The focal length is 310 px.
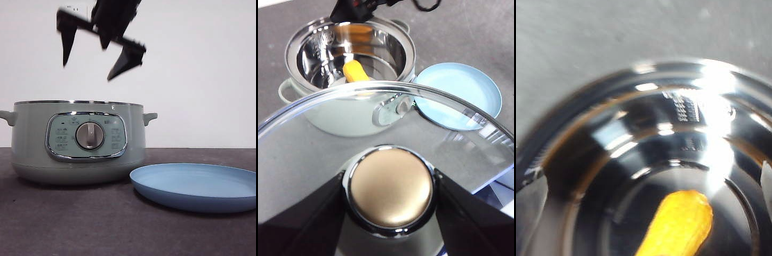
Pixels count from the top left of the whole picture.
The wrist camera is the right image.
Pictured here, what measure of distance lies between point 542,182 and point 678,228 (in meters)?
0.132

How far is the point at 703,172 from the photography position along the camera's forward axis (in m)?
0.293

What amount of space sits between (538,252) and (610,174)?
0.086 meters

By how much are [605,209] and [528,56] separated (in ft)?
0.897

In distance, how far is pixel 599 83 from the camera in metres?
0.237

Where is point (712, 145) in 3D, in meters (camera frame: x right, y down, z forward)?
(0.061, 0.016, 0.278)

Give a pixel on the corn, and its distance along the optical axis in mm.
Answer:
(679, 225), 230 mm

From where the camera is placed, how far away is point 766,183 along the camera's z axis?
0.127 meters

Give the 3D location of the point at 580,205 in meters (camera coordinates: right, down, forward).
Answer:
(-0.054, 0.066, 0.271)

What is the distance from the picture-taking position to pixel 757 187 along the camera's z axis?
0.871 feet

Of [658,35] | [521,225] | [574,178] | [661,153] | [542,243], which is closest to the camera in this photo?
[521,225]

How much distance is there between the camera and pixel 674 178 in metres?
0.297

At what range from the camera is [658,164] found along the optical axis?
0.298m

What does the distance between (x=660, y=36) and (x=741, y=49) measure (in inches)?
4.28

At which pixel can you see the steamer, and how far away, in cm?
(706, 76), 21.9 cm

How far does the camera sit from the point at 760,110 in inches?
8.38

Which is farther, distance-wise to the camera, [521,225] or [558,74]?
[558,74]

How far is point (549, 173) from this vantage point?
0.239 metres

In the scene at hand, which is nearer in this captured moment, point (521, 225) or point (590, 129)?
point (521, 225)
